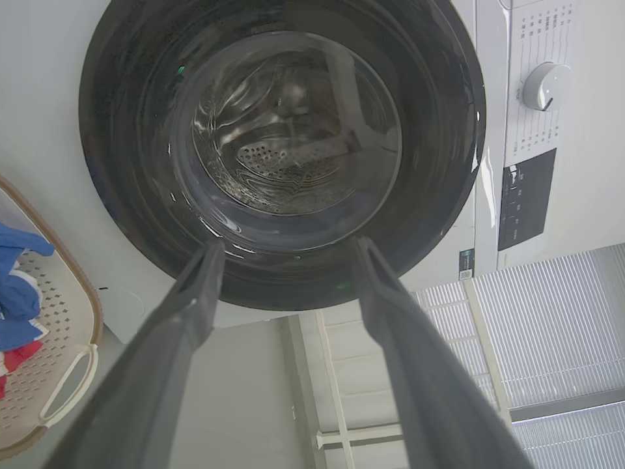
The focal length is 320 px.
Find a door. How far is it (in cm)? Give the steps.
Pixel: (135, 163)
Edges: (85, 155), (481, 155)
Span in the image = 481 - 85 = 396 px
Actual span: about 49.3 cm
Distance = focal length * actual span / span in the image = 320 * 49.3 / 396 = 39.8 cm
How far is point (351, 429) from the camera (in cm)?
184.8
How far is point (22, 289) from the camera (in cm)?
36.1
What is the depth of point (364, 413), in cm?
184.3
